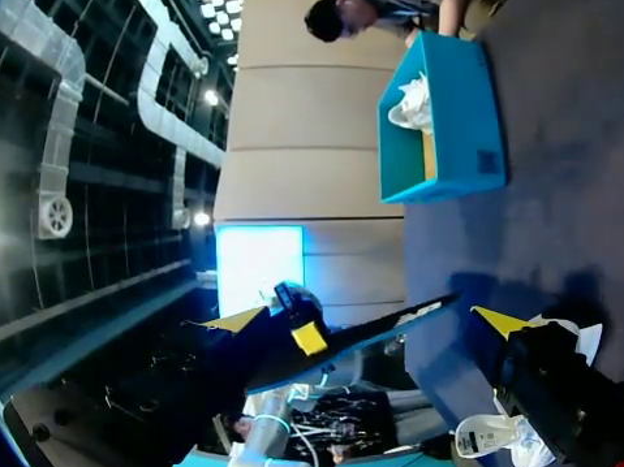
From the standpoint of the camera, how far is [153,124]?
149.65 inches

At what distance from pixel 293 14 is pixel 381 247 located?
2.261 metres

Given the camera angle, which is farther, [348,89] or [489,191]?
[348,89]

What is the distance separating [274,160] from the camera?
7.189 feet

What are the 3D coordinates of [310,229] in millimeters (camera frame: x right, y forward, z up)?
(-10, 2028, 28)

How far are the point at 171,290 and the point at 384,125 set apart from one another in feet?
17.876

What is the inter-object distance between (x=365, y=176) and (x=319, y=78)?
1006 millimetres

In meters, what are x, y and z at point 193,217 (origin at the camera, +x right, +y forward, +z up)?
(-2.647, 5.680, 0.294)

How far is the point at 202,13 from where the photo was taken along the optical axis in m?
3.614

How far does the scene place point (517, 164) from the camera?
13.37 inches

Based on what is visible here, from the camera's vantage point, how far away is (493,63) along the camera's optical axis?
0.355m

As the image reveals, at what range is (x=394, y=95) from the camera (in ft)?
2.108

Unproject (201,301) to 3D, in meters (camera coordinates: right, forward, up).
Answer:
(-2.464, 5.548, -1.476)

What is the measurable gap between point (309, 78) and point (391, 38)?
35.11 inches

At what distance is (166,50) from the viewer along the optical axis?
11.572 ft

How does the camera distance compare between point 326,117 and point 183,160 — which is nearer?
point 326,117

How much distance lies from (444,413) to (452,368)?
0.172 m

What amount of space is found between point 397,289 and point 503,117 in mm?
1890

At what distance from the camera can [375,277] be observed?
2061 millimetres

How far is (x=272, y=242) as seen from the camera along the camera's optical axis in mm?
1943

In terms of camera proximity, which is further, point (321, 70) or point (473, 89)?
point (321, 70)

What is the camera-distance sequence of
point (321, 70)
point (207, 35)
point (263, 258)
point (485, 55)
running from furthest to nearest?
point (207, 35) > point (321, 70) > point (263, 258) > point (485, 55)

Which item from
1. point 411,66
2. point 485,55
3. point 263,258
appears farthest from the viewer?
point 263,258
